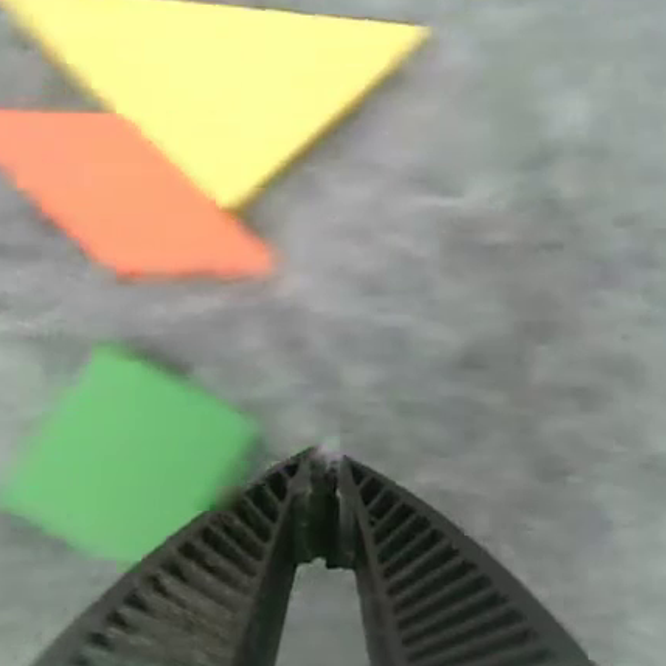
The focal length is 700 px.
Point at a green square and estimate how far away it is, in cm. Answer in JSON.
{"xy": [123, 446], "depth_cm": 13.3}
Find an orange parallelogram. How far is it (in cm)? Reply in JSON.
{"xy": [111, 193], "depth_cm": 14.8}
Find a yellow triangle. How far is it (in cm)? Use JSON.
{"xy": [216, 73], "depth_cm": 16.0}
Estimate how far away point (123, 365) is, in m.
0.137
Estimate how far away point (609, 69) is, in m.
0.186
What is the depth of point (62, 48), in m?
0.153
